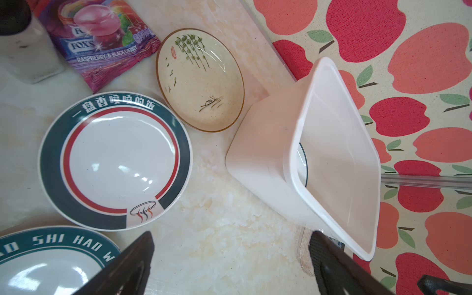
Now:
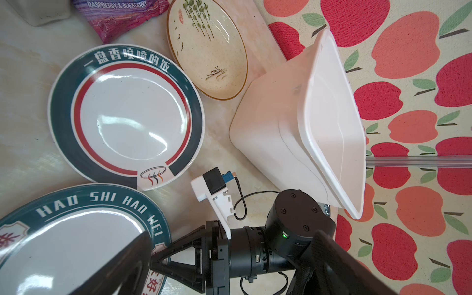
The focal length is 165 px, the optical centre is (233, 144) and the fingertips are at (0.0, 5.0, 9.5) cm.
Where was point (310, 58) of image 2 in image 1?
[302, 93]
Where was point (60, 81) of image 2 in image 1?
[50, 132]
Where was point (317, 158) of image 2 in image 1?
[309, 206]
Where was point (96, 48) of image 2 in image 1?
[84, 100]
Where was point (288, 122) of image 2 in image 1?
[276, 165]
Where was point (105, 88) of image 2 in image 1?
[94, 133]
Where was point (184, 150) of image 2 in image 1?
[173, 183]
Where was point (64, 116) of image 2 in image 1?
[53, 164]
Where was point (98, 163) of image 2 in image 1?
[86, 205]
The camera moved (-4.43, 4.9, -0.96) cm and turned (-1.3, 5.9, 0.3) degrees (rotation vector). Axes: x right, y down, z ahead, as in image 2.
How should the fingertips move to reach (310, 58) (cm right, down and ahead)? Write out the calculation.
Match in image 1: (302, 93)
Lens distortion: small, but non-square pixels can throw off triangulation
Depth by eye ≈ 25.2 cm
Right of the camera ≈ 11.9 cm
Down from the camera ≈ -12.3 cm
From the fingertips = (right, down, depth) − fingertips = (11.9, -12.3, 25.2) − (0.0, 5.0, 9.5) = (11.9, -17.3, 15.7) cm
Would the fingertips close on that exact spot? no
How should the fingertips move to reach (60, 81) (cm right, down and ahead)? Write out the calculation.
Match in image 1: (50, 132)
Lens distortion: small
Without the rotation = (50, 132) rotated by (1.3, -5.9, -0.3) degrees = (7, 127)
Disparity in x = 7 − 60 = -53 px
Pixels from centre = 7 − 233 = -226 px
Depth = (focal length × move right − pixels from centre × move ahead) ÷ disparity = (165 × (-4.43) − (-226) × (-0.96)) ÷ (-53) = (-730.95 − 216.96) ÷ (-53) = -947.91 ÷ (-53) = 17.9 cm
Right of the camera ≈ -18.7 cm
Down from the camera ≈ -6.5 cm
From the fingertips = (right, down, depth) − fingertips = (-18.7, -6.5, 17.9) − (0.0, 5.0, 9.5) = (-18.7, -11.5, 8.4) cm
Would the fingertips close on that exact spot? no
